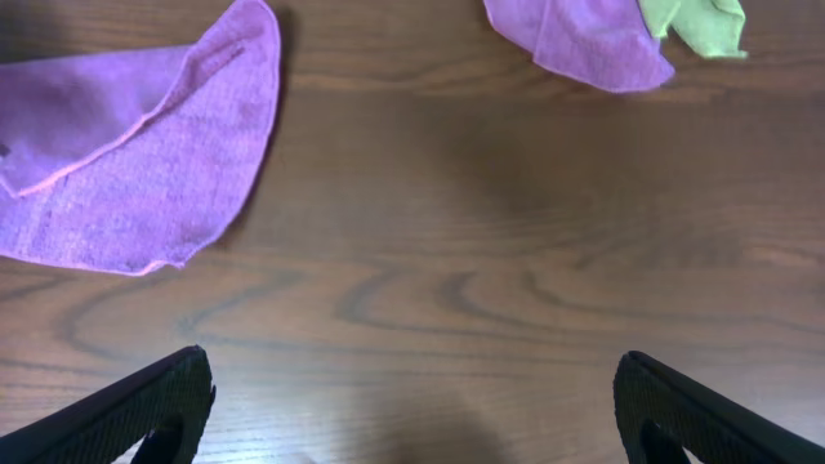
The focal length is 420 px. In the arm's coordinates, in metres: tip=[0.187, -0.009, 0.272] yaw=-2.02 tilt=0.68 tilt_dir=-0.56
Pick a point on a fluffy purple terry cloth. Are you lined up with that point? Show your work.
Fluffy purple terry cloth: at (135, 128)
Going straight down, the gripper lands at: (381, 348)
Gap right in the picture ~ -0.229 m
Gap up in the picture ~ 0.193 m
Picture right, in the arm's axes = (cos(yaw), sin(yaw)) = (cos(-2.02), sin(-2.02)) = (-0.434, -0.901)
Picture up, in the arm's axes = (-sin(yaw), cos(yaw)) = (0.901, -0.434)
Move = gap right * picture right + gap up * picture up = -0.229 * (-0.434, -0.901) + 0.193 * (0.901, -0.434) = (0.273, 0.123) m
Target = tip + move = (0.187, -0.009) + (0.273, 0.123) = (0.460, 0.114) m
Distance to move = sqrt(0.273**2 + 0.123**2) = 0.299 m
Lined up (within 0.02 m)? 0.299 >= 0.02, so no
